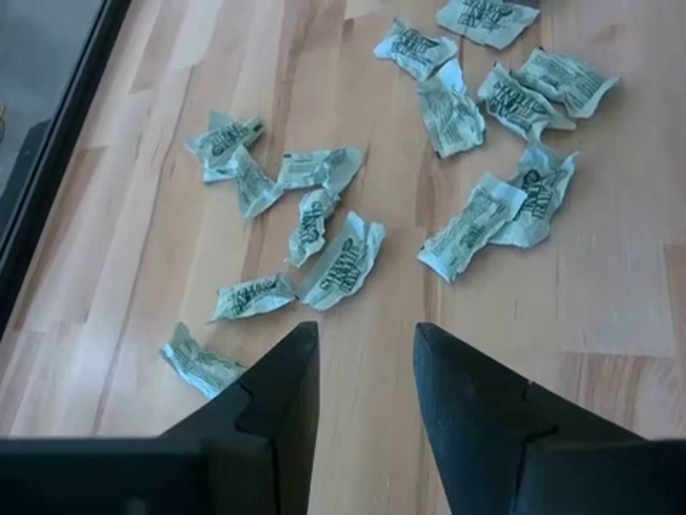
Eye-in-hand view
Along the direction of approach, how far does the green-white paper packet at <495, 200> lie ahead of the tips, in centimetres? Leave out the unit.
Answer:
12.6
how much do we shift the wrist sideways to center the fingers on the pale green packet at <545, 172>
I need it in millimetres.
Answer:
96 to the right
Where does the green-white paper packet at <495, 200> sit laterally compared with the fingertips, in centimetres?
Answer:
7.2 to the right
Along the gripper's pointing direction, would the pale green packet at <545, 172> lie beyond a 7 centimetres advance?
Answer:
yes
